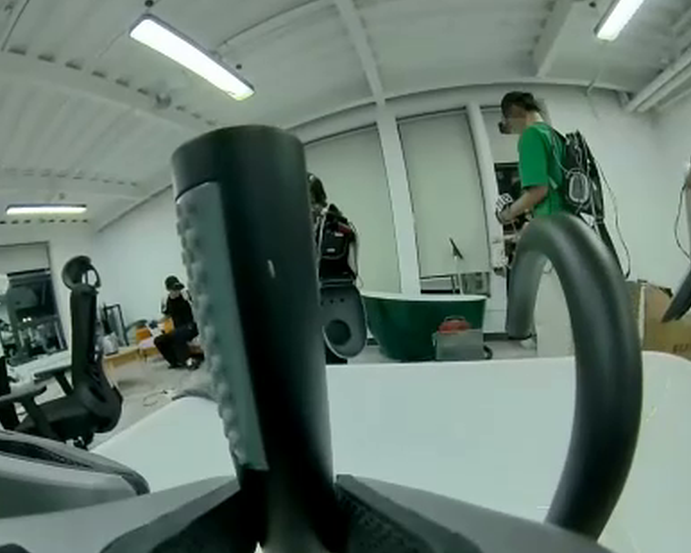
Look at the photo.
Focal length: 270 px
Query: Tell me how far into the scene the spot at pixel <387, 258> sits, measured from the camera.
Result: 3.24 m.
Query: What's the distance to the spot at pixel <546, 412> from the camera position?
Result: 0.47 m.
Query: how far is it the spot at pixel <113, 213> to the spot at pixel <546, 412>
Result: 5.98 m.
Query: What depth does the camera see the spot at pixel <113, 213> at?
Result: 3.96 m.
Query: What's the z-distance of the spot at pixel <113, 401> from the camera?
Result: 0.91 m.
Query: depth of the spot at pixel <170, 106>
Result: 2.33 m.
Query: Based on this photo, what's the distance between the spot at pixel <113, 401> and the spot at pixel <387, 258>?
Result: 2.94 m.
